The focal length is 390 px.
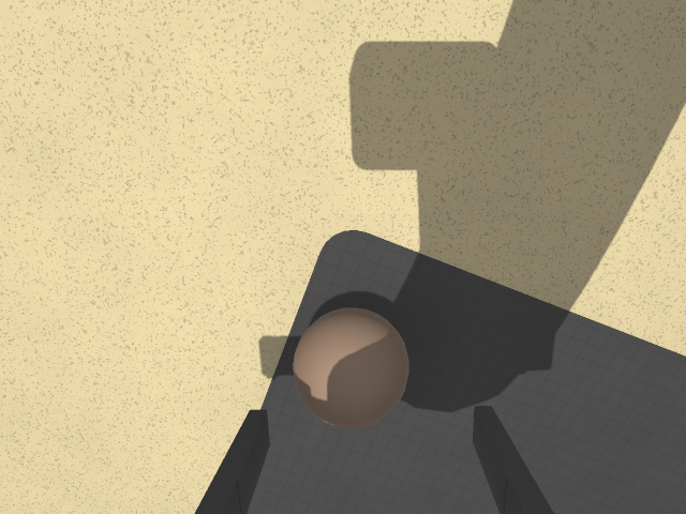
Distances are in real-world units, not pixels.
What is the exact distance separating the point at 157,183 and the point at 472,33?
149mm

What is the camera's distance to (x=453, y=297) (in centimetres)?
18.7

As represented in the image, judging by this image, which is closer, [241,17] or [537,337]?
[241,17]

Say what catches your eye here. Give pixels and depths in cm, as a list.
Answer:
- ball (351, 367): 14.7 cm

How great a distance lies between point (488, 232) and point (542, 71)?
7.1 cm

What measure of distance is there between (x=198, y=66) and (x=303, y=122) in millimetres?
48

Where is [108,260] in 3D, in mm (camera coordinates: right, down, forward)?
(-109, 2, 191)

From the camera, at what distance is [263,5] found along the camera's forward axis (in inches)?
6.23

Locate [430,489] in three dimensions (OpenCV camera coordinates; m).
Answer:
(0.050, 0.131, 0.219)

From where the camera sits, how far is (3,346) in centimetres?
20.7

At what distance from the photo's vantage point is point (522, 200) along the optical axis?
0.568 ft

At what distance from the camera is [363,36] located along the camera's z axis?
15.9 centimetres

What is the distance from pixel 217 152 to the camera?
175 mm

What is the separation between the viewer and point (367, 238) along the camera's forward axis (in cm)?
18.1

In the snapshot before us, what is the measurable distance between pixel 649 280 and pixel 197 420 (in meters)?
0.24

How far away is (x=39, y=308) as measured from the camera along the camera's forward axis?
20.0cm
